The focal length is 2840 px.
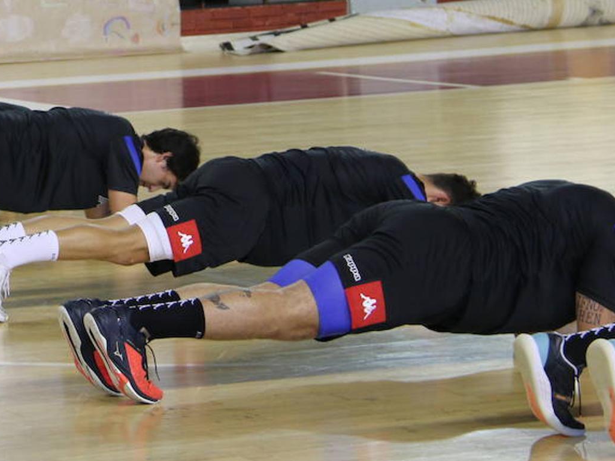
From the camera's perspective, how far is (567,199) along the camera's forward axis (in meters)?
7.57

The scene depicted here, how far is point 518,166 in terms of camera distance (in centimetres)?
1481

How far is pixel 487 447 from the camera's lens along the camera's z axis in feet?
21.4

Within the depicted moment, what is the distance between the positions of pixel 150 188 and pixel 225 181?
214 cm

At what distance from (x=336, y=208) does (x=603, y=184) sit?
4.13 metres

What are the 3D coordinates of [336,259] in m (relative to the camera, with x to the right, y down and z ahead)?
(0.08, 0.07, 7.30)

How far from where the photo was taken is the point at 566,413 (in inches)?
262

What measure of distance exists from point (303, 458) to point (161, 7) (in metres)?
24.9

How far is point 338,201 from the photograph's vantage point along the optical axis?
31.5 feet

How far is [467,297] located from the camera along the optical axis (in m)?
7.41

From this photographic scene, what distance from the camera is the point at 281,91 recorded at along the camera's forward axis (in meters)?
23.4

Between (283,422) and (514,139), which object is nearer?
(283,422)

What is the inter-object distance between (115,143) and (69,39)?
19477mm

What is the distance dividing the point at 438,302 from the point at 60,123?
4.36m

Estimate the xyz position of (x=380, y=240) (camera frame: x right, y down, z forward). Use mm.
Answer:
(189, 27, 7370)

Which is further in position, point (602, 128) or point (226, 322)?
point (602, 128)

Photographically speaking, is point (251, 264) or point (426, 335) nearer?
point (426, 335)

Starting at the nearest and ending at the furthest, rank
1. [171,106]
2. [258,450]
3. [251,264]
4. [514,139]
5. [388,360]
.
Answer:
[258,450] < [388,360] < [251,264] < [514,139] < [171,106]

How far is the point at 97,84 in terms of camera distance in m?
25.2

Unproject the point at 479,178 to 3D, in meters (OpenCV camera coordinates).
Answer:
(0.86, -0.26, 14.09)

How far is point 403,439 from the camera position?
6.68 meters

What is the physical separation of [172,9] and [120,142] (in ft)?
66.1

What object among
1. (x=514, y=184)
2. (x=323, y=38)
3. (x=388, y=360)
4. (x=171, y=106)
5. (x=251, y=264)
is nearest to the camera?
(x=388, y=360)
